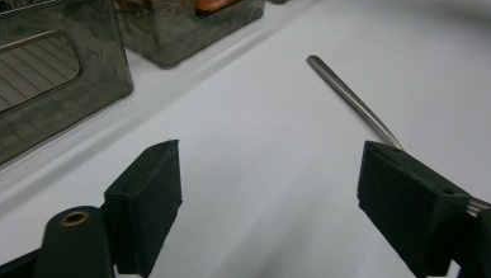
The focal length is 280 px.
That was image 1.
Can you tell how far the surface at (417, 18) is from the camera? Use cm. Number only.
34.1
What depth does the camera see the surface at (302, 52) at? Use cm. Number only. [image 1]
27.0
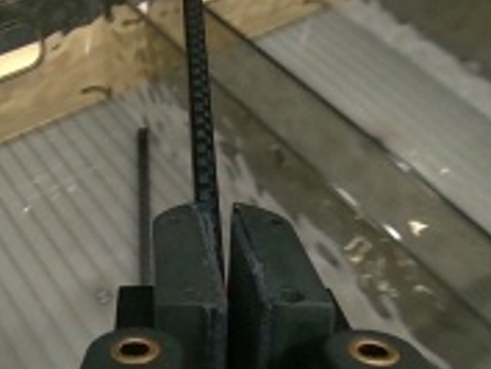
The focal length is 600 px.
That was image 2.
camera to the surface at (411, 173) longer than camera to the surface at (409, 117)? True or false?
false
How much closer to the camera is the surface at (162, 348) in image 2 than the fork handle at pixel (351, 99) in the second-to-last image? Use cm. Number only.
15.0
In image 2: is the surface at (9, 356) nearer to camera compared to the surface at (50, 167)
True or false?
true
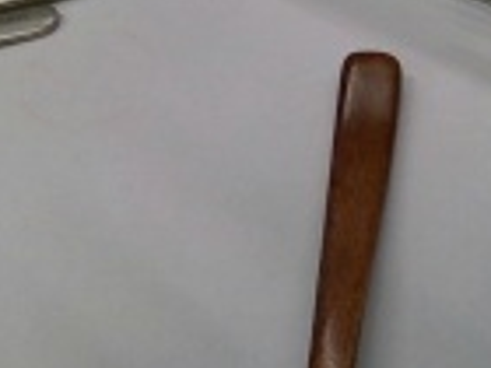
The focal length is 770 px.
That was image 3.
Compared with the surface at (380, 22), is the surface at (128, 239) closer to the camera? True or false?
true
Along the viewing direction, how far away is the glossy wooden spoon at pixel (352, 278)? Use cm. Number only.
15.9
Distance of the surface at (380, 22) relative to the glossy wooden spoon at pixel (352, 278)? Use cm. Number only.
8.8
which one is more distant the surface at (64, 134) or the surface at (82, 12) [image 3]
surface at (82, 12)
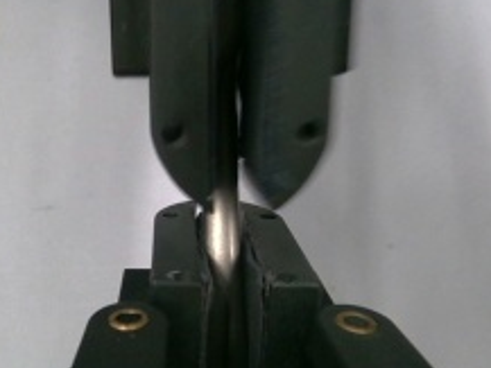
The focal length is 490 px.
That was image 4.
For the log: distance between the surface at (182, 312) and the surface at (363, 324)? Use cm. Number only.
2.6
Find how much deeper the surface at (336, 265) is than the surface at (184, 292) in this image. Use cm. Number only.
7.6
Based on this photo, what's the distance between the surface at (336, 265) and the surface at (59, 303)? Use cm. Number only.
8.2
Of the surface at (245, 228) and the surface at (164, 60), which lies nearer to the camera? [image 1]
surface at (245, 228)
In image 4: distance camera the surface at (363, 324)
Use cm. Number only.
7.1
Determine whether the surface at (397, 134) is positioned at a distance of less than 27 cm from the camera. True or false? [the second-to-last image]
true
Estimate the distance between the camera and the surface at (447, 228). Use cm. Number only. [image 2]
23.6
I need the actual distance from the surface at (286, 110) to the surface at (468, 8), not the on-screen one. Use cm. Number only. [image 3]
6.4
